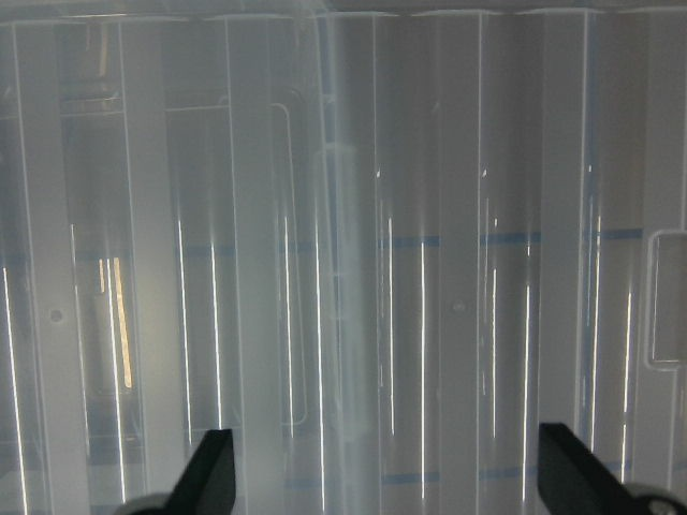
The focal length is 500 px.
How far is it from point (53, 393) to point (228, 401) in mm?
170

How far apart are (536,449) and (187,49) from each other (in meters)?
0.51

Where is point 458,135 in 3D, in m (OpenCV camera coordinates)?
(0.106, -0.115, 0.470)

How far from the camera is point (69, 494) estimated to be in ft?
1.62

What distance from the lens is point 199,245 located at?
46.9 cm

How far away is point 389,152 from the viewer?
0.47 metres

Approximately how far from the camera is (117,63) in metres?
0.45

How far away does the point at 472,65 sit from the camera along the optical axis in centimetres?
46.3

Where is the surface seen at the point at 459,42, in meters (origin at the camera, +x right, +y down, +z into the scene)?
(0.105, -0.199, 0.461)

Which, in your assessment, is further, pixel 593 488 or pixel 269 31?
pixel 269 31

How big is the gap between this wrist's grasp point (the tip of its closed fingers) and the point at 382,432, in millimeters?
360

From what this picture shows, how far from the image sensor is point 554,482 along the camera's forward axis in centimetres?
13.4

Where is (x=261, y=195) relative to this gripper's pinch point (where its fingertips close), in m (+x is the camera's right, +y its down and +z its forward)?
(-0.090, -0.115, 0.306)

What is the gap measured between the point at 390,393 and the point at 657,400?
27.3 centimetres

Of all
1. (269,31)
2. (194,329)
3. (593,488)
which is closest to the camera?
(593,488)

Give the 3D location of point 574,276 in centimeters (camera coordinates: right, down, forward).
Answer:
(22.4, 1.8, 48.8)

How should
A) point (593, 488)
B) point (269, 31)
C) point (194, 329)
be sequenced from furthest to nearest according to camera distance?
point (194, 329), point (269, 31), point (593, 488)

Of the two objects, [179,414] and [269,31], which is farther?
[179,414]

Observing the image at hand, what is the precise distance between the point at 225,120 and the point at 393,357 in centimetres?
27.5

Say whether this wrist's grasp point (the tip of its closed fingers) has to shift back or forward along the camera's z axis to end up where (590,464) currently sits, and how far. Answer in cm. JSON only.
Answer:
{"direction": "back", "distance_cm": 4.1}

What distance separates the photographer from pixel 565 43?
0.46m

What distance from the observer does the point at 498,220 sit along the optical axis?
1.574 ft

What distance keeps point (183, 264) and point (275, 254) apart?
87 millimetres

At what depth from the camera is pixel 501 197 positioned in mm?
478

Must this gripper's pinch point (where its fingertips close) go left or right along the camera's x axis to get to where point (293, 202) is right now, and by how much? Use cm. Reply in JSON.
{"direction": "left", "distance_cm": 6.1}

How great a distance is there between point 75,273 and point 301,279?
0.21m

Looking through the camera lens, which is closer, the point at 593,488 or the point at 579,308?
the point at 593,488
